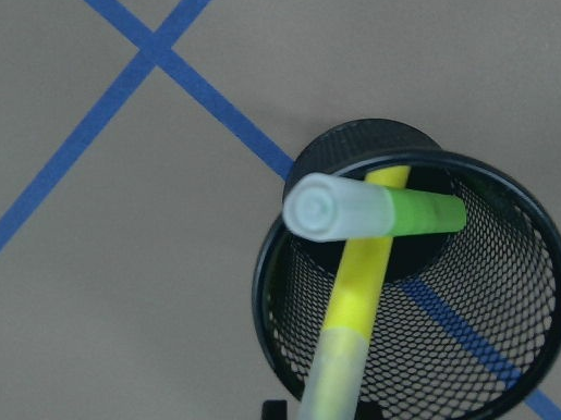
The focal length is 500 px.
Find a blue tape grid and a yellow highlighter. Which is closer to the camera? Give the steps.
Blue tape grid: pixel (156, 45), depth ≈ 22.6 cm
Yellow highlighter: pixel (330, 398), depth ≈ 13.5 cm
Comparison: 13.5 < 22.6
Answer: yellow highlighter
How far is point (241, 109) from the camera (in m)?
0.23
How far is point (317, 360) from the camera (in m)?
0.14
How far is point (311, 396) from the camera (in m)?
0.14
